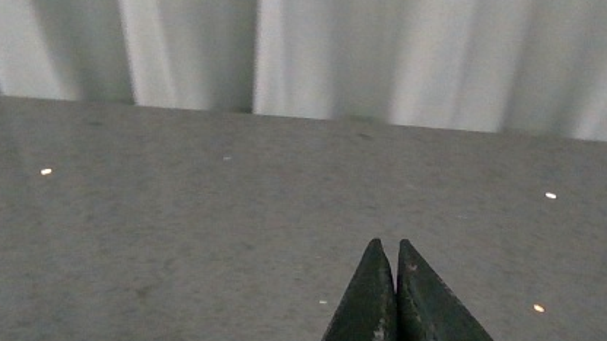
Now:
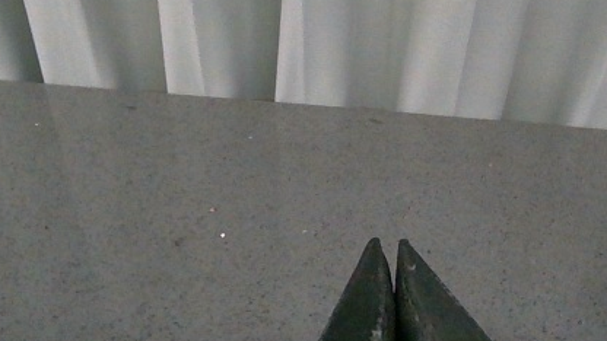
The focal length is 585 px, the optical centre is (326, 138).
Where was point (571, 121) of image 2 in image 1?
[576, 133]
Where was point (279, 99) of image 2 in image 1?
[258, 111]
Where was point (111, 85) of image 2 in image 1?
[74, 96]
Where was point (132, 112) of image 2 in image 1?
[97, 128]
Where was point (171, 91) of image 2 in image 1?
[140, 102]
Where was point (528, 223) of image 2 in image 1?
[532, 260]
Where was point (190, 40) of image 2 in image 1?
[158, 49]
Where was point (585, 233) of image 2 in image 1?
[595, 271]
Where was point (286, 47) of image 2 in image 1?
[265, 57]
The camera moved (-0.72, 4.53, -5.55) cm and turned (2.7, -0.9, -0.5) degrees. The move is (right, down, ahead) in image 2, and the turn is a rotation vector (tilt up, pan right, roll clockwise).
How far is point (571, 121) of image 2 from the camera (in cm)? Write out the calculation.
Same point in image 1: (576, 133)
Lens distortion: small
Without the rotation = (576, 133) rotated by (-2.7, 0.9, 0.5) degrees = (587, 163)
Disparity in y = 163 - 121 = 42 px
Pixels from centre = 163 - 138 = 25 px
Depth = (focal length * move down - pixels from centre * move ahead) / disparity = (585 * 4.53 - 25 * (-5.55)) / 42 = (2650.05 - (-138.75)) / 42 = 2788.8 / 42 = 66.4 cm
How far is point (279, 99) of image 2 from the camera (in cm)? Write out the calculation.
Same point in image 1: (258, 111)
Lens distortion: small
Without the rotation = (258, 111) rotated by (-2.7, 0.9, 0.5) degrees = (267, 138)
Disparity in y = 138 - 99 = 39 px
Pixels from centre = 138 - 138 = 0 px
Depth = (focal length * move down - pixels from centre * move ahead) / disparity = (585 * 4.53 - 0 * (-5.55)) / 39 = (2650.05 - 0) / 39 = 2650.05 / 39 = 68.0 cm
